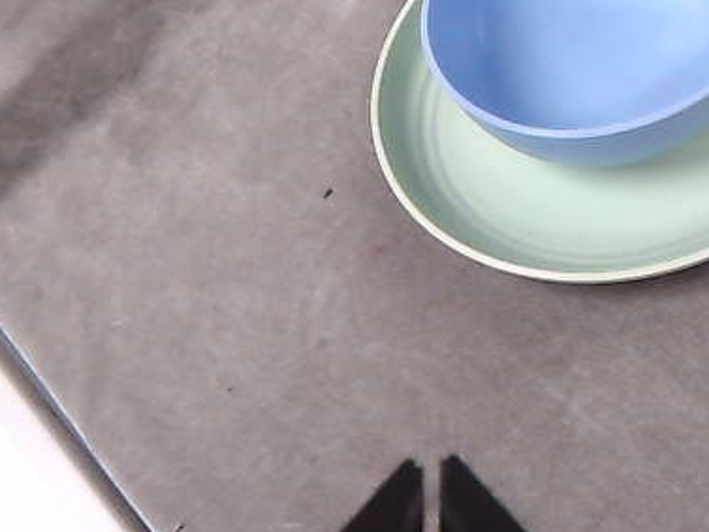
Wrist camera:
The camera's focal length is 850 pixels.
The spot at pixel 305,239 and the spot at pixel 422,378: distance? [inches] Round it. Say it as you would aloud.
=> Four inches.
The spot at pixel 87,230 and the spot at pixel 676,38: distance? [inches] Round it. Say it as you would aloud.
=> Eleven inches.
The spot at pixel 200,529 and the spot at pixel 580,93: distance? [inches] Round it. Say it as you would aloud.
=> Nine inches.
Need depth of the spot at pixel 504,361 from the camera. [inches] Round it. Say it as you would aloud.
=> Thirteen inches.
